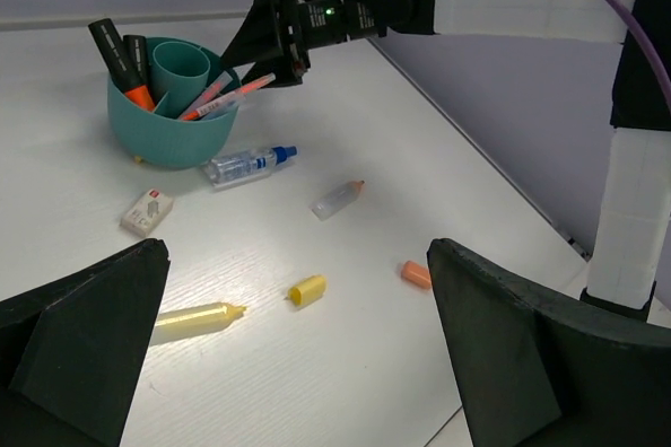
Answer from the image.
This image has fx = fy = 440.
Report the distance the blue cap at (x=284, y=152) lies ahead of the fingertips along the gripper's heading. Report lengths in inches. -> Something like 13.3 inches.
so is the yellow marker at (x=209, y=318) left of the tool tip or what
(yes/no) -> yes
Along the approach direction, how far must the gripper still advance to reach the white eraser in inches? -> The white eraser: 8.4 inches.
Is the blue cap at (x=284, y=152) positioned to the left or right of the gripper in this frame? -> Left, I think.
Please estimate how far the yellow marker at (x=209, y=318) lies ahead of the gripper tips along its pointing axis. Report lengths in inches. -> 3.8 inches along the approach axis.
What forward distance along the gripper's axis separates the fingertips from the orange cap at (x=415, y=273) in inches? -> It's 7.7 inches.
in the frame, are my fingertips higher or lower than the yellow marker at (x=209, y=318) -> The fingertips are higher in the frame.
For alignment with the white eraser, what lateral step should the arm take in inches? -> 6.5 inches to the left, more or less.
